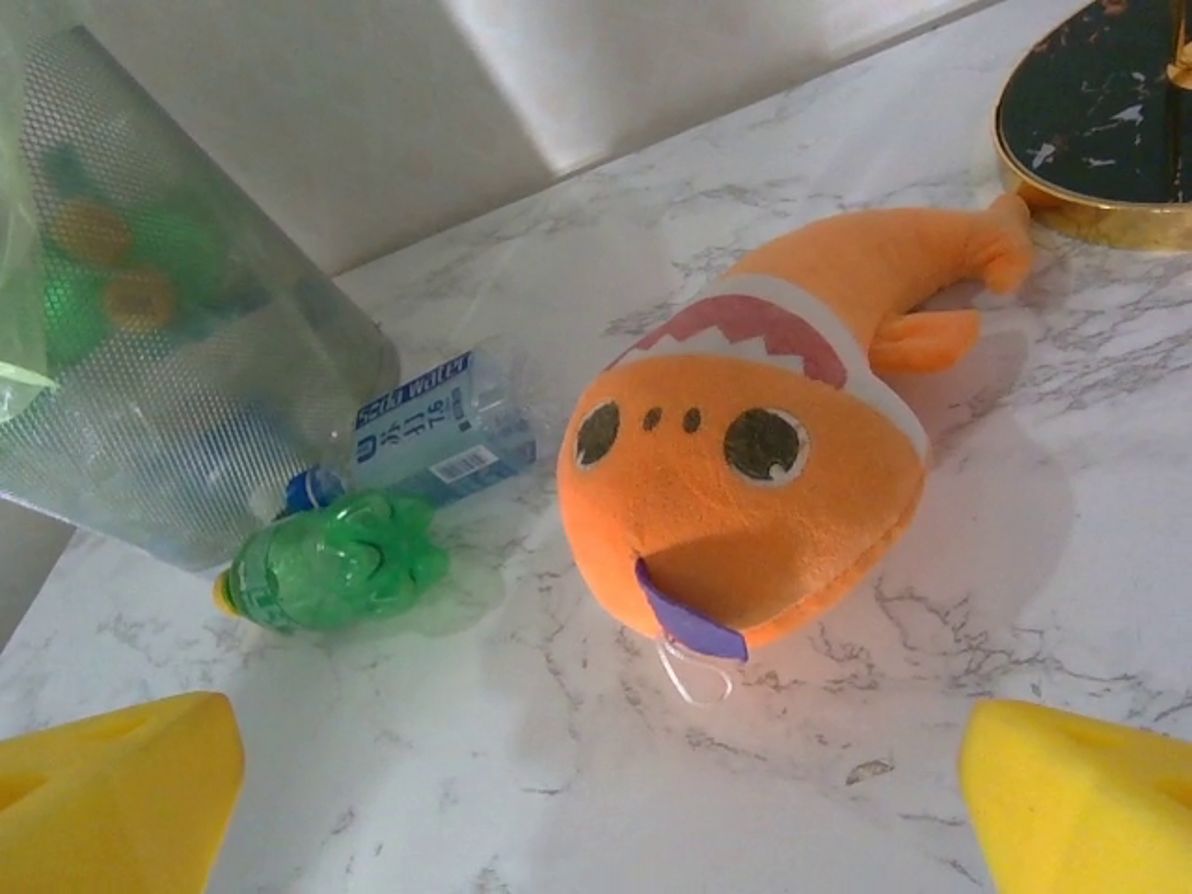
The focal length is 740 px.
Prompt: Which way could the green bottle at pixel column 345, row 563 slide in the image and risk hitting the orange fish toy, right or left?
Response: right

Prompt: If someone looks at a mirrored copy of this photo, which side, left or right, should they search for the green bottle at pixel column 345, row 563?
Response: right

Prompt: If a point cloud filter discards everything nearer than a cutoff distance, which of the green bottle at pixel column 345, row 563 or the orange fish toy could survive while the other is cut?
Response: the green bottle

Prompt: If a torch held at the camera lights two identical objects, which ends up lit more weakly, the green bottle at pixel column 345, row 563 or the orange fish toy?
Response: the green bottle

